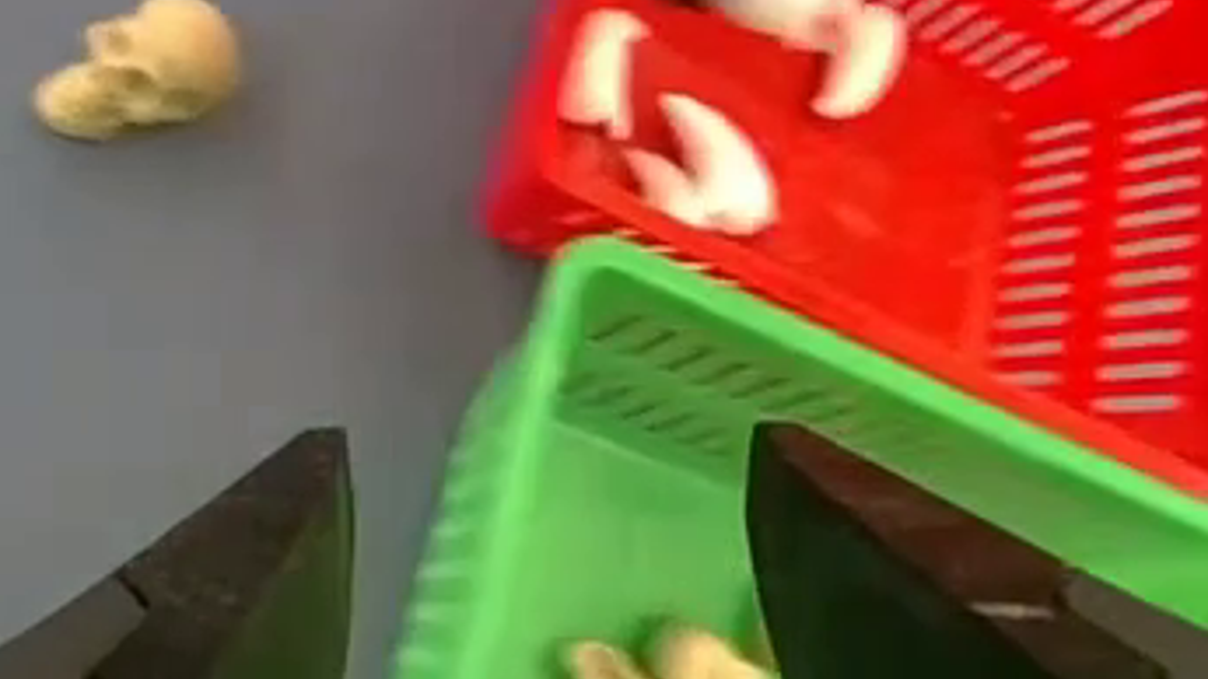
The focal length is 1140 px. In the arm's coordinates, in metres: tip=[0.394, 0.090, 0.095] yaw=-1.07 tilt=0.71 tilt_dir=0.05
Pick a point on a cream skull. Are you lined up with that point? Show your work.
Cream skull: at (138, 64)
Going straight down, the gripper lands at: (312, 557)
Gap right in the picture ≈ -0.037 m
Gap up in the picture ≈ 0.077 m
Picture right, in the arm's axes = (cos(yaw), sin(yaw)) = (cos(-1.07), sin(-1.07)) = (0.480, -0.877)
Picture up, in the arm's axes = (-sin(yaw), cos(yaw)) = (0.877, 0.480)
Move = gap right × picture right + gap up × picture up = -0.037 × (0.480, -0.877) + 0.077 × (0.877, 0.480) = (0.050, 0.069) m
New position = tip + move = (0.394, 0.090) + (0.050, 0.069) = (0.444, 0.159) m
Distance to move = √(0.050² + 0.069²) = 0.085 m
Lined up (within 0.02 m)? 0.085 ≥ 0.02, so no
